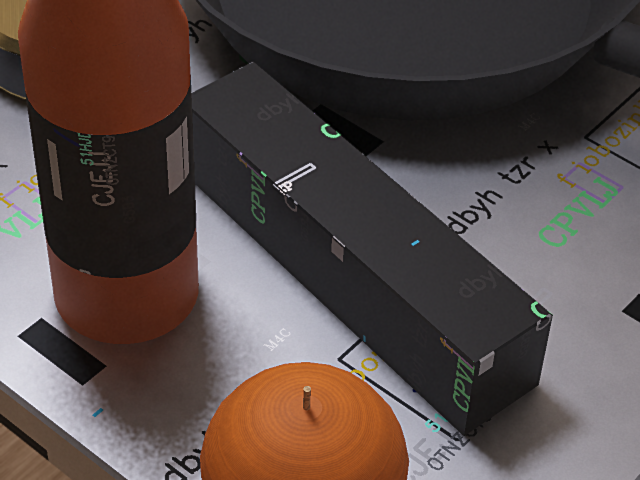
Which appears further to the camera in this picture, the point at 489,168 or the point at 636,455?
the point at 489,168

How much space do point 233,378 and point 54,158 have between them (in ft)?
0.390

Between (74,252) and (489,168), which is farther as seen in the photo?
(489,168)

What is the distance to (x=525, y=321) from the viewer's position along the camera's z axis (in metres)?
0.613

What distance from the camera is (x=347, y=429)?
550mm

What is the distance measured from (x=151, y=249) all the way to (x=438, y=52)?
220 mm

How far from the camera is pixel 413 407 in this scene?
2.099 feet

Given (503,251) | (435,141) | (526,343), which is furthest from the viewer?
(435,141)

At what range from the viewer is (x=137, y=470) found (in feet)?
2.020

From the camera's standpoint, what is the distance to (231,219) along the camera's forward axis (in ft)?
2.319

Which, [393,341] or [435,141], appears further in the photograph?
[435,141]

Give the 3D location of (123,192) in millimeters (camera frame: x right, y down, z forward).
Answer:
(-72, -17, 595)

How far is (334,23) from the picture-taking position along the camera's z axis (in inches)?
31.23

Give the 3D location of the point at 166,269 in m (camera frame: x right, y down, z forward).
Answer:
(-0.060, 0.011, 0.636)

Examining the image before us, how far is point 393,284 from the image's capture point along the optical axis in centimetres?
62.4

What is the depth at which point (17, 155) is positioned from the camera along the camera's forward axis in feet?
2.396

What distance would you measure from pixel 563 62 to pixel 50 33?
0.269m

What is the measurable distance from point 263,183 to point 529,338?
12.9 centimetres

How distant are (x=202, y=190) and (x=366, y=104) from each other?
0.086 metres

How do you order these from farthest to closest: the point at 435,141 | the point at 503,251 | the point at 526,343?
the point at 435,141 → the point at 503,251 → the point at 526,343

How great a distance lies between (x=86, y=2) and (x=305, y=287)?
0.183 m

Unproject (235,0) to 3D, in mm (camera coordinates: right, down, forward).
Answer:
(-42, -118, 803)

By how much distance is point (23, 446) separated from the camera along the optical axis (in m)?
1.754
